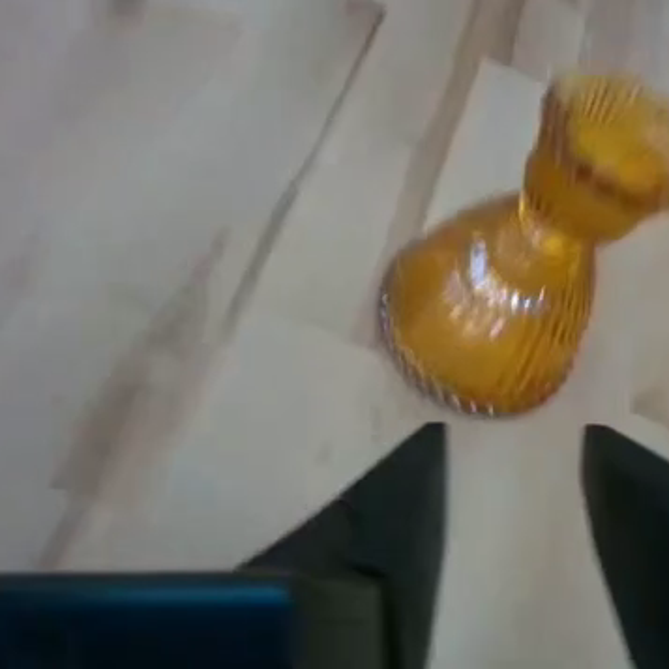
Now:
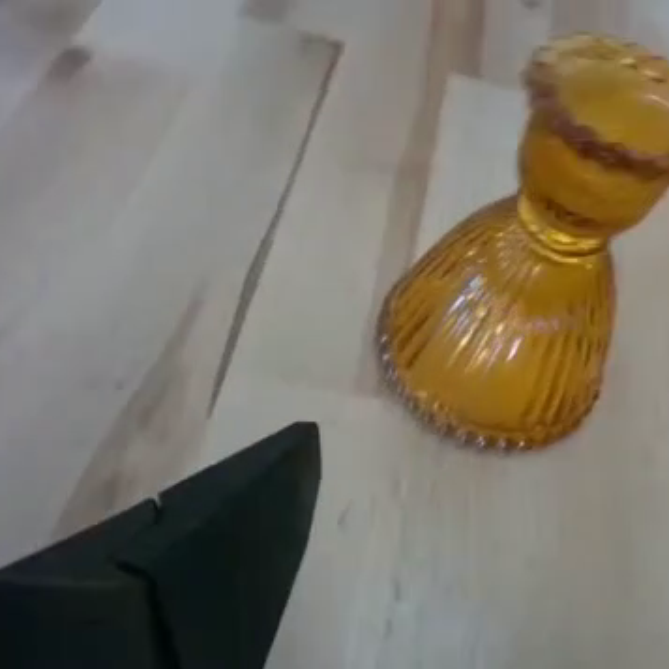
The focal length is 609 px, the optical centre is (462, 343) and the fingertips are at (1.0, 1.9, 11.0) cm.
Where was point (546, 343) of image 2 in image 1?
[525, 327]
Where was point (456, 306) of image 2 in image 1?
[452, 280]
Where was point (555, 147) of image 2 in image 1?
[556, 163]
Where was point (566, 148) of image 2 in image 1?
[566, 166]
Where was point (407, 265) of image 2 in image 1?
[416, 231]
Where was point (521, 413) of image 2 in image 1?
[494, 383]
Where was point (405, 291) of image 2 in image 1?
[410, 258]
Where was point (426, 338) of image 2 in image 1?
[422, 303]
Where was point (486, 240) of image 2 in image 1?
[487, 228]
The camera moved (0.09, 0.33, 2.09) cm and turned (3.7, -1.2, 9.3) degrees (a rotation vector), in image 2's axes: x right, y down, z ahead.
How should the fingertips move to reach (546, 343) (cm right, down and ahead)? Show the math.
Match in image 1: (525, 327)
Lens distortion: small
Corrected for the turn = (525, 327) rotated by (-3.7, 1.2, -9.3) degrees = (538, 355)
Disparity in y = 355 - 343 = 12 px
Pixels from centre = 355 - 343 = 12 px
Depth = (focal length * move down - pixels from centre * move ahead) / disparity = (609 * 0.33 - 12 * 2.09) / 12 = (200.97 - 25.08) / 12 = 175.89 / 12 = 14.7 cm
Right of the camera = (x - centre x) * depth / focal length = (546 - 462) * 14.7 / 609 = 2.0 cm
Down from the camera = (y - centre y) * depth / focal length = (343 - 343) * 14.7 / 609 = 0.0 cm
Offset = (right, down, depth) - fingertips = (2.0, 0.0, 14.7) - (1.0, 1.9, 11.0) = (1.0, -1.9, 3.7) cm
Would closing now pinch that exact spot? no
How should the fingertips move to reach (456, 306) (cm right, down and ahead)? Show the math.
Match in image 1: (452, 280)
Lens distortion: small
Corrected for the turn = (452, 280) rotated by (-3.7, 1.2, -9.3) degrees = (458, 321)
Disparity in y = 321 - 306 = 15 px
Pixels from centre = 321 - 343 = -22 px
Depth = (focal length * move down - pixels from centre * move ahead) / disparity = (609 * 0.33 - (-22) * 2.09) / 15 = (200.97 - (-45.98)) / 15 = 246.95 / 15 = 16.5 cm
Right of the camera = (x - centre x) * depth / focal length = (456 - 462) * 16.5 / 609 = -0.2 cm
Down from the camera = (y - centre y) * depth / focal length = (306 - 343) * 16.5 / 609 = -1.0 cm
Offset = (right, down, depth) - fingertips = (-0.2, -1.0, 16.5) - (1.0, 1.9, 11.0) = (-1.2, -2.9, 5.5) cm
Would closing now pinch that exact spot? no
